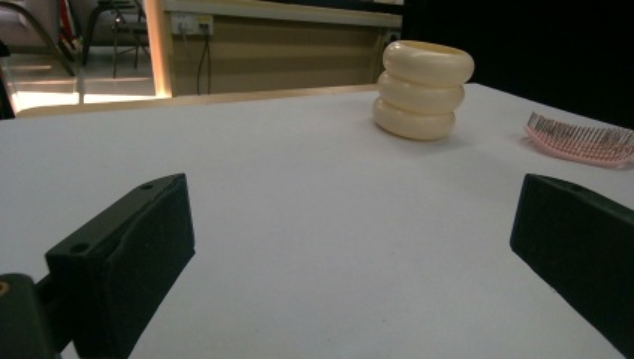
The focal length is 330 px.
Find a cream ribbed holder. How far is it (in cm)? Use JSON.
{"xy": [429, 68], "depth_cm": 34.2}
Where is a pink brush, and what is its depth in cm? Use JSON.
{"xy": [586, 145], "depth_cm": 39.2}
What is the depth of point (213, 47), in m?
1.478
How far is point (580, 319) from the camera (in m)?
0.184
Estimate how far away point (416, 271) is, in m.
0.203
